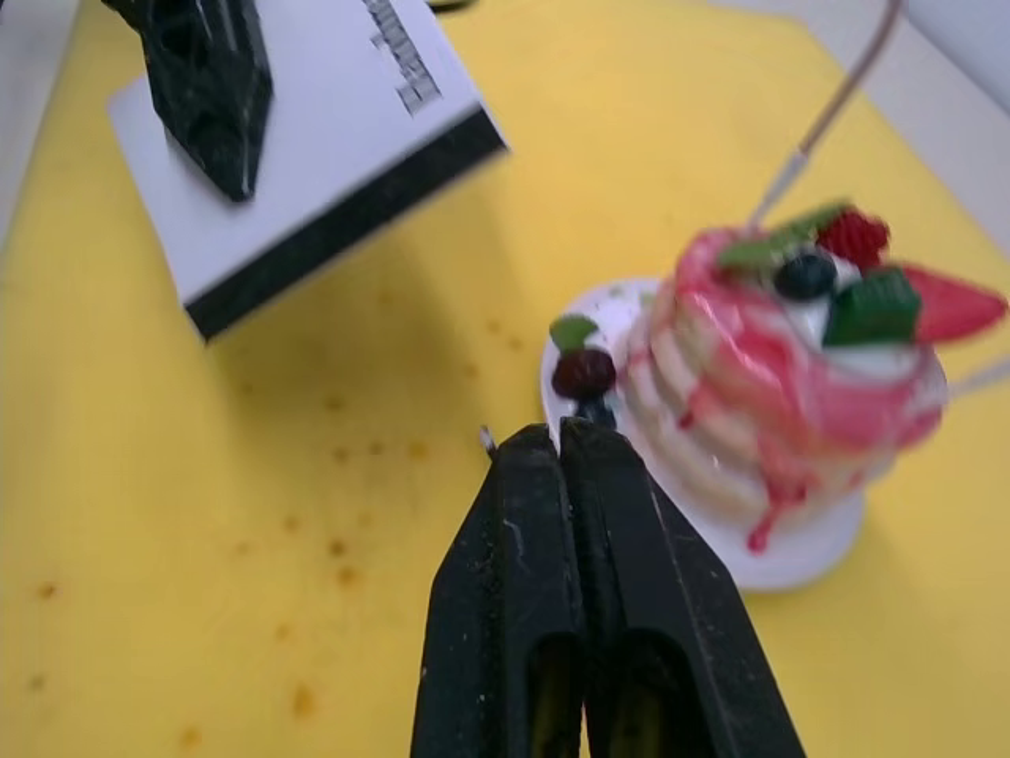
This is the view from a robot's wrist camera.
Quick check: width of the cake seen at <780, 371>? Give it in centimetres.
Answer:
8.0
